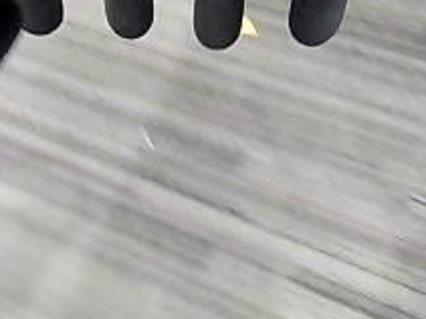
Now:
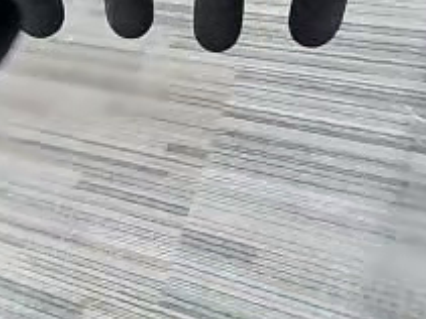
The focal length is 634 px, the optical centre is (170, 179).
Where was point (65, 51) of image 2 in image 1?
out of view
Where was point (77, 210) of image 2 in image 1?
out of view
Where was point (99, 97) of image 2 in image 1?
out of view
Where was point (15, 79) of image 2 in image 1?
out of view
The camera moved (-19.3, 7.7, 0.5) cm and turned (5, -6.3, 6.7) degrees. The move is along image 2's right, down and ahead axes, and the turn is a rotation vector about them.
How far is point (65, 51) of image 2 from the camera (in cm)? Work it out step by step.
In image 1: out of view, so can't triangulate
Estimated depth: about 80.5 cm
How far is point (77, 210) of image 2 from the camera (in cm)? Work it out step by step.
In image 1: out of view, so can't triangulate
Estimated depth: about 72.1 cm
